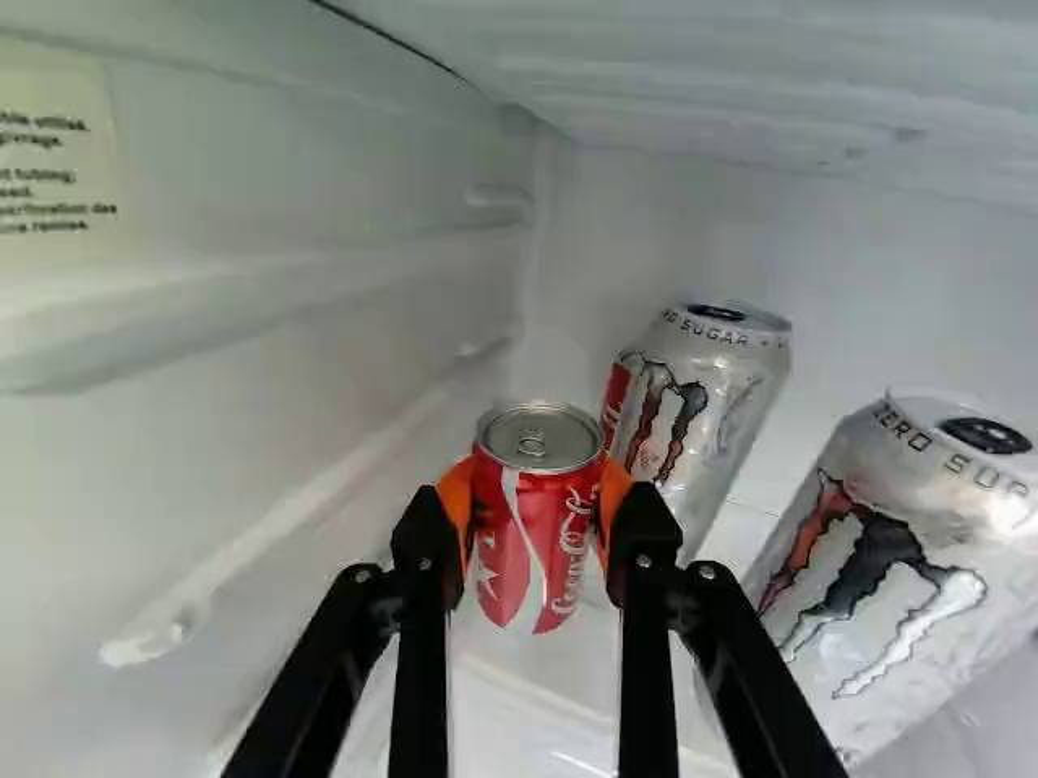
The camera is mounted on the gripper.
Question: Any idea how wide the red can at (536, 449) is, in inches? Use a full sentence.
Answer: The red can at (536, 449) is roughly 1.9 inches across.

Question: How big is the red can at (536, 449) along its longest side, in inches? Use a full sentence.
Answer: The maximum extent of the red can at (536, 449) is roughly 4.3 inches.

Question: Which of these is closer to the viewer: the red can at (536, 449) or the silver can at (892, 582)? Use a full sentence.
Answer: Comparing the red can at (536, 449) and the silver can at (892, 582), the smaller distance from the camera belongs to the silver can.

